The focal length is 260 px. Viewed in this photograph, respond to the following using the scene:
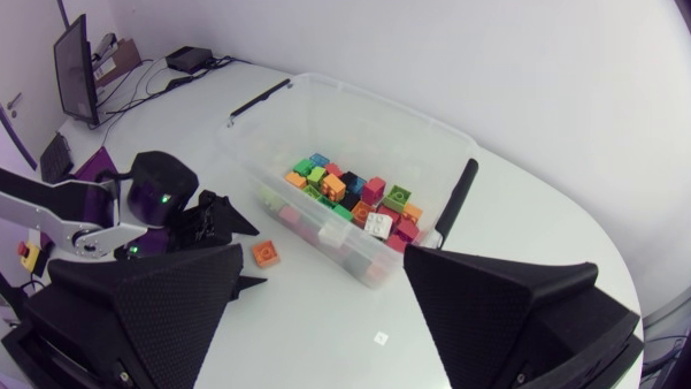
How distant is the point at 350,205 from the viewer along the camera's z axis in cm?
40.0

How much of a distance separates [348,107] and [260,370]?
38.7 cm

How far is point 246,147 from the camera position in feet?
1.121

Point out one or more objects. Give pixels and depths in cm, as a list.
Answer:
- container (429, 135): 31.2 cm

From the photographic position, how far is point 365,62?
1.891 feet

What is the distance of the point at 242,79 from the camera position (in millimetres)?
714

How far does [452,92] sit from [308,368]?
57.1 cm

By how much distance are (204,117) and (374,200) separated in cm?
50.5

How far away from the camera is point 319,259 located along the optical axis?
0.380 metres

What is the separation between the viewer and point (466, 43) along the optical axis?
408 millimetres

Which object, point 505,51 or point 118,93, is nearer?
point 505,51

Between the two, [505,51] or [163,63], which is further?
[163,63]

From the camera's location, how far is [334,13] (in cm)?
51.1

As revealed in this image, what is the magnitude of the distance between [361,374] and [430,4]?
0.621 m

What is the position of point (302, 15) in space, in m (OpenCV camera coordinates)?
(-0.102, -0.460, 0.554)

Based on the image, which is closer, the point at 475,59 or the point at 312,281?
the point at 312,281

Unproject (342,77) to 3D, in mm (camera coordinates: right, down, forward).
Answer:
(-6, -310, 649)

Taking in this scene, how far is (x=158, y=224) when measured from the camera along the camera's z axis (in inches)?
8.13
